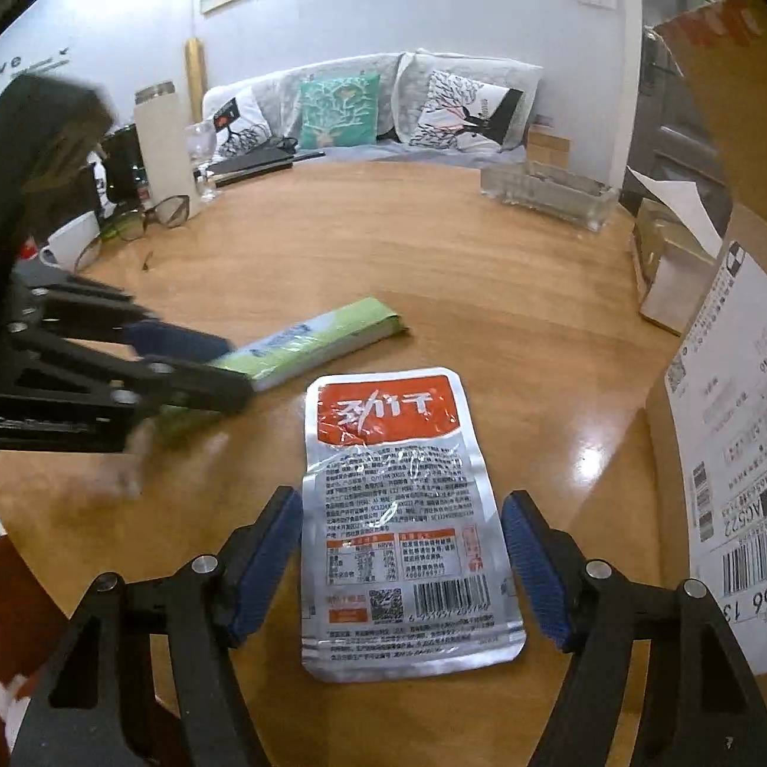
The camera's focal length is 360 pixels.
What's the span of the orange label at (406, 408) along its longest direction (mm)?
Around 58 millimetres.
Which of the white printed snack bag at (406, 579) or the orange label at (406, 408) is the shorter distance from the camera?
The white printed snack bag.
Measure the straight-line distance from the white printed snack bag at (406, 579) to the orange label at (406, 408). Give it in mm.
Around 71 millimetres.
